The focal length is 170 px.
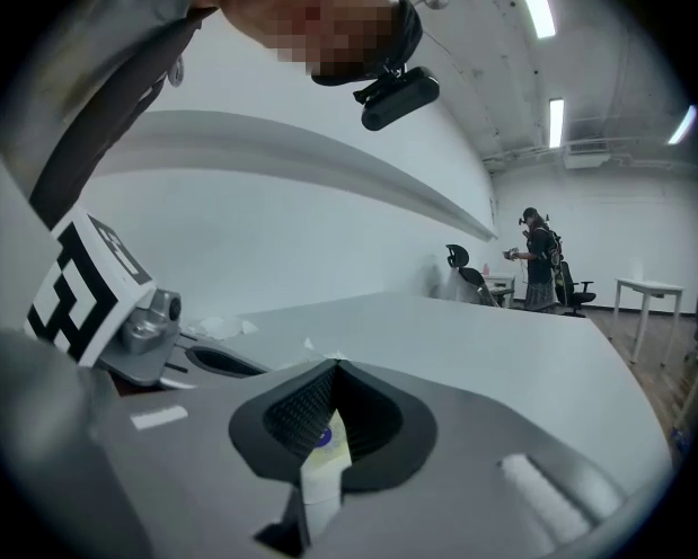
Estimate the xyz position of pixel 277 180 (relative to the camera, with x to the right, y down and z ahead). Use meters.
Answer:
(-0.313, -0.437, 0.657)

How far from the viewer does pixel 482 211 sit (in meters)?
2.08

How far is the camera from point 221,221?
54.2cm

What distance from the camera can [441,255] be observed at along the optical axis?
155.6 cm

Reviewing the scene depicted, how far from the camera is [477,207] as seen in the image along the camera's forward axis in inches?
75.90

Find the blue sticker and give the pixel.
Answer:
[325, 435]

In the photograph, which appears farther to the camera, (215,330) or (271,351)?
(215,330)

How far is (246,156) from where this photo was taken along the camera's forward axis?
56.1 centimetres

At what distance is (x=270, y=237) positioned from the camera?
0.66 metres

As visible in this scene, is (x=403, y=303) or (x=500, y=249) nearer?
(x=403, y=303)

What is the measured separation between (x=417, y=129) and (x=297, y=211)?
1.24 m

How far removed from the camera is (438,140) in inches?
49.67

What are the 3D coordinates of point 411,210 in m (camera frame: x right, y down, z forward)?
(0.483, -0.539, 1.230)

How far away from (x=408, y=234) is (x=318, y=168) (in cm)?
78.6

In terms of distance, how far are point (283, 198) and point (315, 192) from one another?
0.17 m

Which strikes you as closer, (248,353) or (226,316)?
(248,353)

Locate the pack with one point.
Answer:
[323, 461]

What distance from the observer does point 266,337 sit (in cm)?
42.3

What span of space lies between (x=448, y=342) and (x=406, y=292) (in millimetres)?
867
